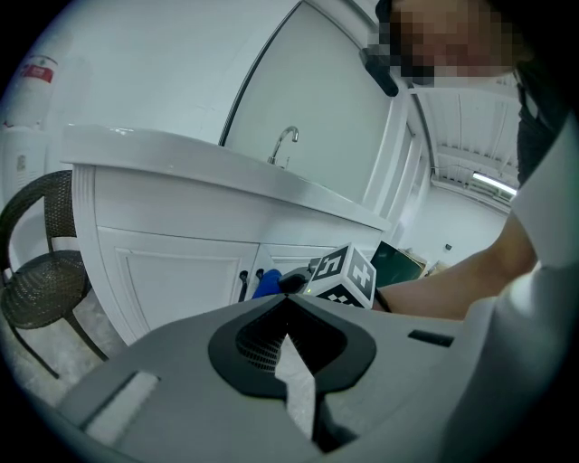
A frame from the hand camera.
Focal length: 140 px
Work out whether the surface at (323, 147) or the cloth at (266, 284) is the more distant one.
The surface at (323, 147).
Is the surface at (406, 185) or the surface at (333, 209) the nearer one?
The surface at (333, 209) is closer.
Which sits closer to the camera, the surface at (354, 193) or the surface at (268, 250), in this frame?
The surface at (268, 250), I think.
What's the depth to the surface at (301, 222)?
Maybe 305 millimeters.
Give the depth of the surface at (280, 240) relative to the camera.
295 millimeters or so.
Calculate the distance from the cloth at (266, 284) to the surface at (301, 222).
Best guess: 154 millimeters.
